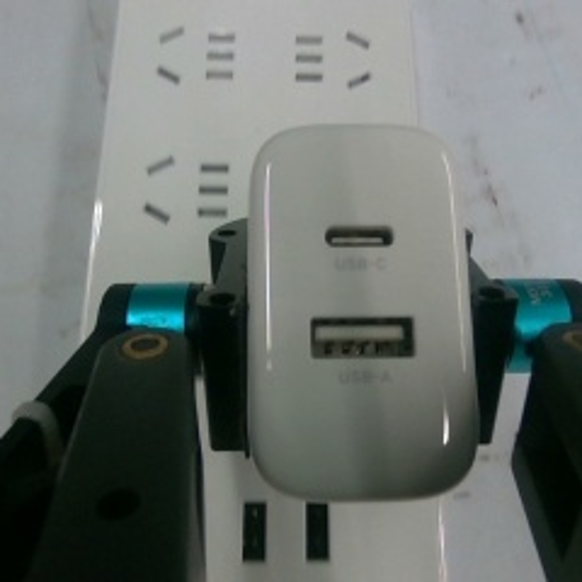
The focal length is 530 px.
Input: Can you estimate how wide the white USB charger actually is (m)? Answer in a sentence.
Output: The width across the white USB charger works out to 0.034m.
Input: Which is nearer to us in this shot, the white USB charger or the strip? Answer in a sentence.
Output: For the white USB charger versus the strip, closer to the camera is the white USB charger.
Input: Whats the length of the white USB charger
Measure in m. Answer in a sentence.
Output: Judging from the image, the white USB charger is about 0.060m long.
